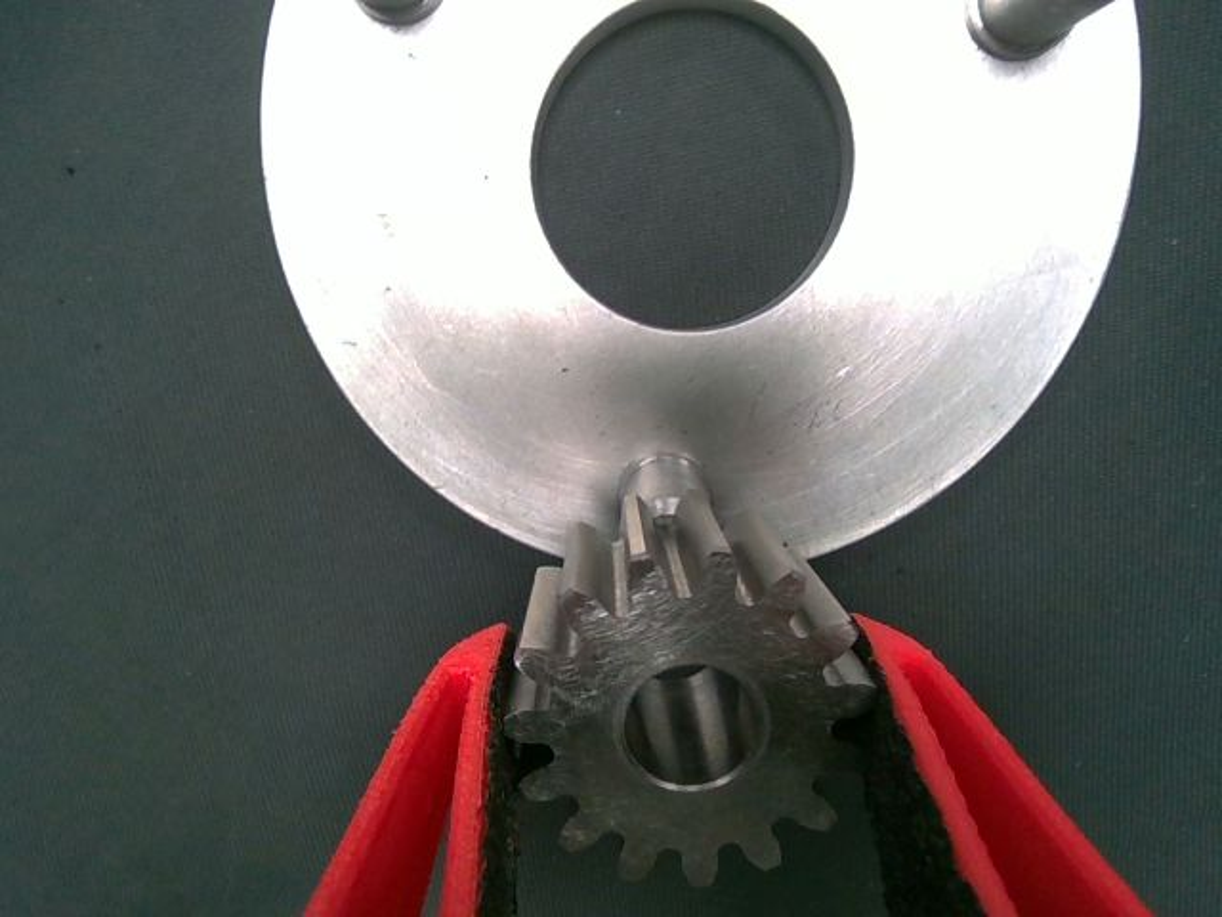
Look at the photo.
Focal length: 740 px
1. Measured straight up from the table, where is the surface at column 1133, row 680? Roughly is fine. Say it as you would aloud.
Zero centimetres.
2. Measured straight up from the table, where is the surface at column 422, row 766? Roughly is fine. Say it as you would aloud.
Seven centimetres.
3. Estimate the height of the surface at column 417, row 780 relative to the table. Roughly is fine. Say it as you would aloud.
Seven centimetres.
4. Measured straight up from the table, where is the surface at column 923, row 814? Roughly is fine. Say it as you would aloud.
Seven centimetres.
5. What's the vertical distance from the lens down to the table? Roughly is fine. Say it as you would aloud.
Thirteen centimetres.
